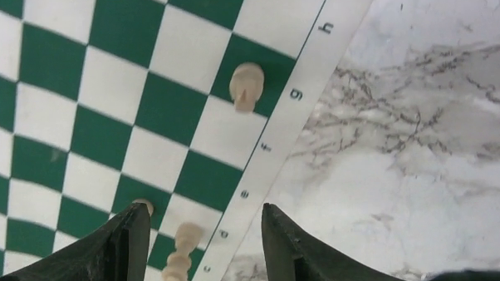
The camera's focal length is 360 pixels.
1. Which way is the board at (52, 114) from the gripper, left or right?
Left
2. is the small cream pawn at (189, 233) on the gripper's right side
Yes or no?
No
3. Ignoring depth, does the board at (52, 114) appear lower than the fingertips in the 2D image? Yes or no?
No
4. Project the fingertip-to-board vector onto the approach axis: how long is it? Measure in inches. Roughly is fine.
3 in
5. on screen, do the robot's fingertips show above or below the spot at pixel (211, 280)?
Above
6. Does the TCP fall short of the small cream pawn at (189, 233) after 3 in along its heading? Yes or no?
No
